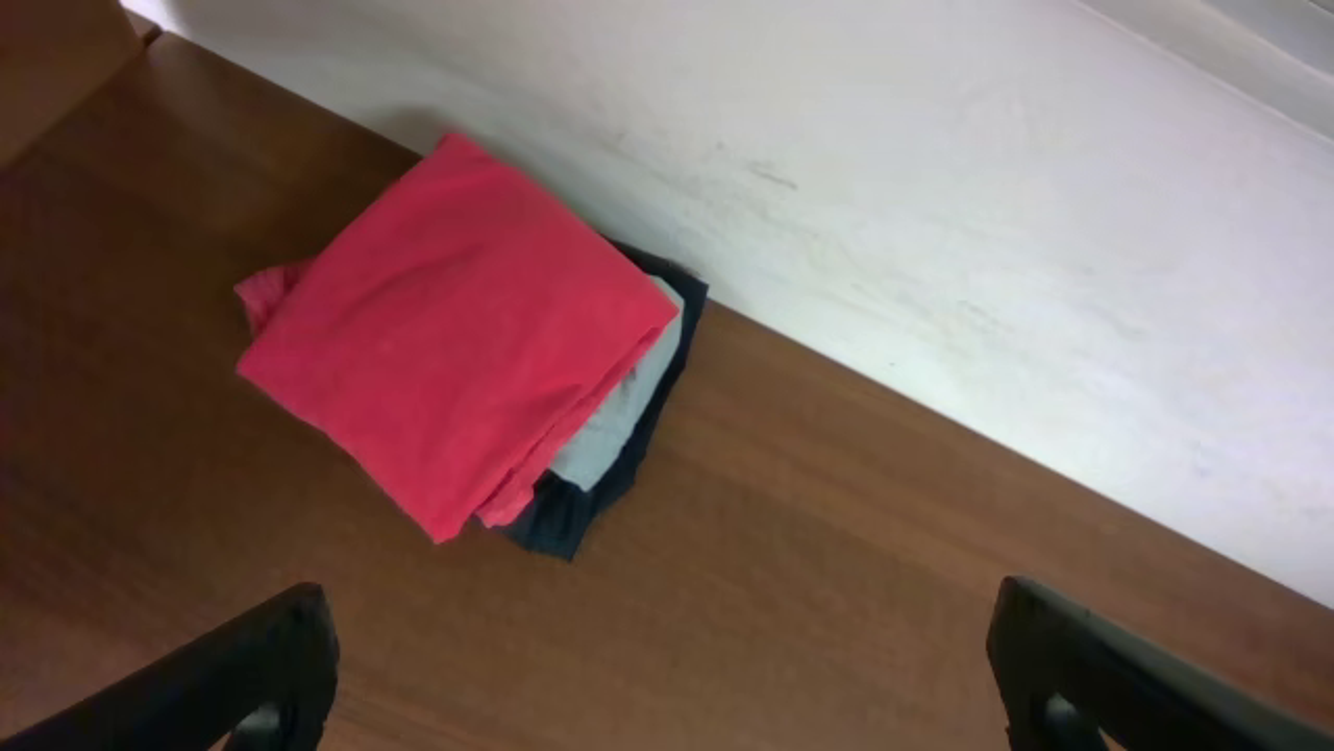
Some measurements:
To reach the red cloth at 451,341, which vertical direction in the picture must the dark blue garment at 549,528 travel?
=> Up
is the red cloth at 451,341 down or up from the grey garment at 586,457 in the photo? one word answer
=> Up
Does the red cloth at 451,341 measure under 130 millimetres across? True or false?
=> False
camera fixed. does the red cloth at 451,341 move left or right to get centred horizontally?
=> Right
